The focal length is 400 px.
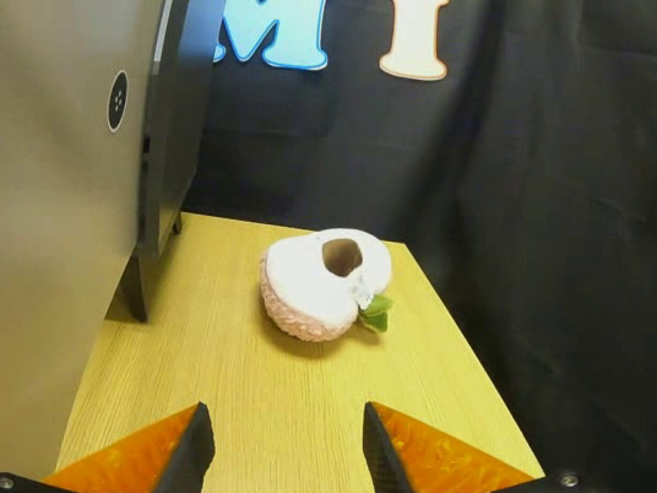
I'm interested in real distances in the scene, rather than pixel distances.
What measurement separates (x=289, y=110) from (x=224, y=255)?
15.53 inches

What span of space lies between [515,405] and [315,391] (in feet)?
2.14

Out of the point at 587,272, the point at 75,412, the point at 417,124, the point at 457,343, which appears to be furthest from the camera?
the point at 417,124

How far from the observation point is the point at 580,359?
26.25 inches

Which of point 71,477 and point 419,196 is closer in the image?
point 71,477

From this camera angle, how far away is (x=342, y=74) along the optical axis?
0.78 meters

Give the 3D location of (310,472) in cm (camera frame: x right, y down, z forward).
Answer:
(-1.0, 24.0, 30.5)

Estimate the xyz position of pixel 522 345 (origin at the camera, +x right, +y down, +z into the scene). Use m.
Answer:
(0.453, 0.258, 0.792)

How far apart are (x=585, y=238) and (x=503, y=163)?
0.29 meters

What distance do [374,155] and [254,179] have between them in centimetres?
28.0

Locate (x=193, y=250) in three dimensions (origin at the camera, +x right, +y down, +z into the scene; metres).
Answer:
(-0.220, 0.009, 0.605)

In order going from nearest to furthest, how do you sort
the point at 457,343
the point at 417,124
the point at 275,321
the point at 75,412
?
1. the point at 75,412
2. the point at 275,321
3. the point at 457,343
4. the point at 417,124

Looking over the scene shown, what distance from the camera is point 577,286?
69.1 cm

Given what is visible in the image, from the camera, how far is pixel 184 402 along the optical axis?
0.34 meters

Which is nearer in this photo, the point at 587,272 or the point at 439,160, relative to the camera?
the point at 587,272

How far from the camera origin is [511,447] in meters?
0.37

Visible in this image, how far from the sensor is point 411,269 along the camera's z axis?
2.408 ft

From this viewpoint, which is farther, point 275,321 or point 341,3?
point 341,3

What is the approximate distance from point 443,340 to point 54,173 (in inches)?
21.05

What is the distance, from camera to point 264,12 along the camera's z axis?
68.9cm

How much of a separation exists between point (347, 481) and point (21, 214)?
1.163ft

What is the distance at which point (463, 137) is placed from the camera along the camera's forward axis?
890mm

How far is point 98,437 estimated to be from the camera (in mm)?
275
